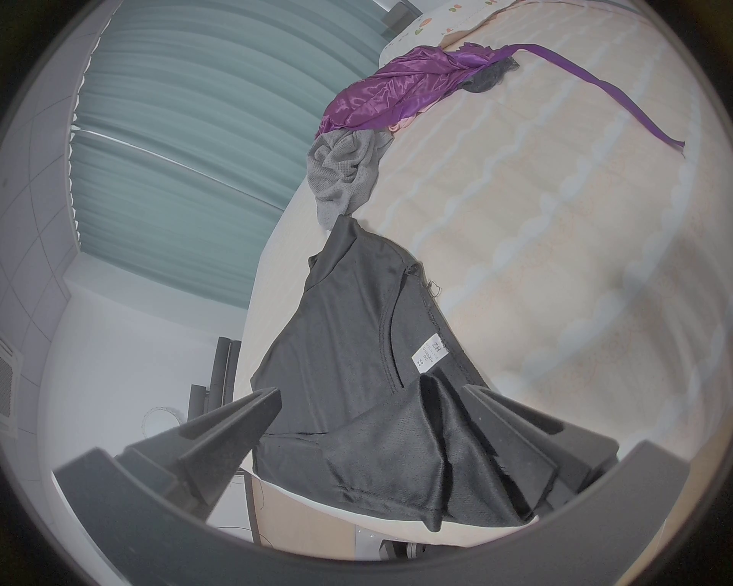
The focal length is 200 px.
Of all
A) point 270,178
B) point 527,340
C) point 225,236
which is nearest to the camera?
point 527,340

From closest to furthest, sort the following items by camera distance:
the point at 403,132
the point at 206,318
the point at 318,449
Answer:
1. the point at 318,449
2. the point at 403,132
3. the point at 206,318

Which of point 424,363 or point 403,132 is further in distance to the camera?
point 403,132

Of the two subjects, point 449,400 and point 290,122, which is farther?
point 290,122

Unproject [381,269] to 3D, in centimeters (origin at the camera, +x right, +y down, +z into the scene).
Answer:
(1.8, -2.7, 22.6)

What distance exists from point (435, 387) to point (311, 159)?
0.401 m

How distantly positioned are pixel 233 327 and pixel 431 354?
2.847m

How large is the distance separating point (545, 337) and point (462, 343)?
2.30 inches

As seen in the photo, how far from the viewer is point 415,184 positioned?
235 mm

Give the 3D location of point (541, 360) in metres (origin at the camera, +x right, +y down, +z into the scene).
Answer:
(0.107, 0.041, 0.092)

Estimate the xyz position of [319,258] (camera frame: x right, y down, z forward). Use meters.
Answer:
(-0.082, -0.063, 0.344)

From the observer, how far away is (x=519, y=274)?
11.8 centimetres

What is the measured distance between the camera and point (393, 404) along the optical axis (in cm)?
14.8

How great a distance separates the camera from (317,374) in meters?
0.269

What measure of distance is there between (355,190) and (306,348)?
0.275 m

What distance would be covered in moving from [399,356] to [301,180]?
1705 millimetres

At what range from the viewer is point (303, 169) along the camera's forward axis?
1.375m

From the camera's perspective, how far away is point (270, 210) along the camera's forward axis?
5.215 ft

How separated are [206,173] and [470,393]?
2.020m

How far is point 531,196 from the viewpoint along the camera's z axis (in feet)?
0.389

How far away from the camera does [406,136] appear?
0.298 meters

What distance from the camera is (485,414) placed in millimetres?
66

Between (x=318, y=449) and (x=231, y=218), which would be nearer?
(x=318, y=449)
